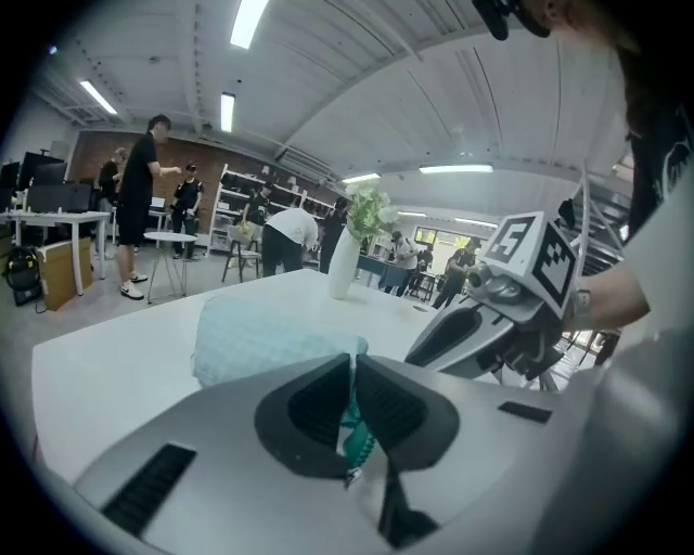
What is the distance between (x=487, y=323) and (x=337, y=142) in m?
3.869

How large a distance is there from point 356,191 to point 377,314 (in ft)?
1.090

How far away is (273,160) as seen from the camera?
3518 mm

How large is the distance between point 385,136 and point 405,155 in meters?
0.625

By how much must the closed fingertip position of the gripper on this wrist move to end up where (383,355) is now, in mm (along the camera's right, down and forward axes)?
(48, 79, 149)

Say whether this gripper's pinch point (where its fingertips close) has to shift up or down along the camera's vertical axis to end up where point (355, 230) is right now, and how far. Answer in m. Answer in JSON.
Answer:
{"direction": "up", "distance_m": 0.174}

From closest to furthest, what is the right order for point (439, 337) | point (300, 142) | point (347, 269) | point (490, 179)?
point (439, 337)
point (347, 269)
point (490, 179)
point (300, 142)

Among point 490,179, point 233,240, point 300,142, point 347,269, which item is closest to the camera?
point 347,269

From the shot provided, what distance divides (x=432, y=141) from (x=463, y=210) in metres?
2.588

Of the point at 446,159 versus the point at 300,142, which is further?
the point at 300,142

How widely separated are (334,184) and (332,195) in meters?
0.338

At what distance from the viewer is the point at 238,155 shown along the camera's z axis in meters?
3.006

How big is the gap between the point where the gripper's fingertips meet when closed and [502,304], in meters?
0.132

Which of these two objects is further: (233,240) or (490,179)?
(490,179)

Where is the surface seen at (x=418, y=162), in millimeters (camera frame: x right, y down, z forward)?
(1352, -2296, 2749)

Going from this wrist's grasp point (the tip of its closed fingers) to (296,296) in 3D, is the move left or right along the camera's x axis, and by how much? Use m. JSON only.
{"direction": "left", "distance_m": 0.142}

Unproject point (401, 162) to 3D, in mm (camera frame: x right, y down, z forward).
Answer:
(1078, -2408, 2946)

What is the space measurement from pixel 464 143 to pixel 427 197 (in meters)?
2.588

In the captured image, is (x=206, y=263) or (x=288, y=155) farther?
(x=288, y=155)

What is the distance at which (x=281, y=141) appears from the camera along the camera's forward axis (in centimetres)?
295.2

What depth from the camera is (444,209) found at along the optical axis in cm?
425.9

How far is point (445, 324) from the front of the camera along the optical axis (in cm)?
16.4

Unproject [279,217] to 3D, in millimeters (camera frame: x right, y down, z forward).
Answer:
(-642, -539, 1369)

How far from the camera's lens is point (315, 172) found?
3.925 metres

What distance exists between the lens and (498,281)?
125 millimetres

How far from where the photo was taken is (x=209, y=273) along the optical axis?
2082 millimetres

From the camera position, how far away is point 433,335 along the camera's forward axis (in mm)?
163
